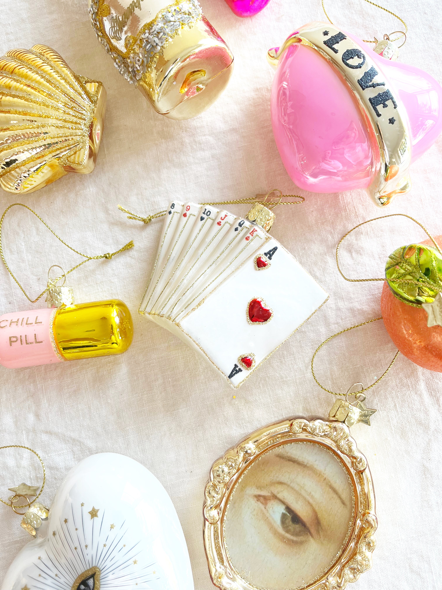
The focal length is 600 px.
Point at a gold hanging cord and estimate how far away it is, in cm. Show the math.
Pixel: (249, 200)
Endpoints: (127, 216), (302, 197)
Span in the image = sqrt((302 - 127)**2 + (216 - 197)**2) = 176 px
Real span ~ 8.5 cm
Depth = focal length * real span / span in the image = 600 * 8.5 / 176 = 29.0 cm
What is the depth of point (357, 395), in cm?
27.6
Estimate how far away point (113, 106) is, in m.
0.29
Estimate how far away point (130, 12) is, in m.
0.25
